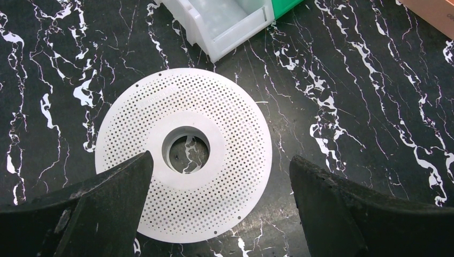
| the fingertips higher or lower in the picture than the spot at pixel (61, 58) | Lower |
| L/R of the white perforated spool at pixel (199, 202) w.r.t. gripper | Left |
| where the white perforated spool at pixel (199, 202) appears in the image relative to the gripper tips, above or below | Below |
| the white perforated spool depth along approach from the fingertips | 19 millimetres |
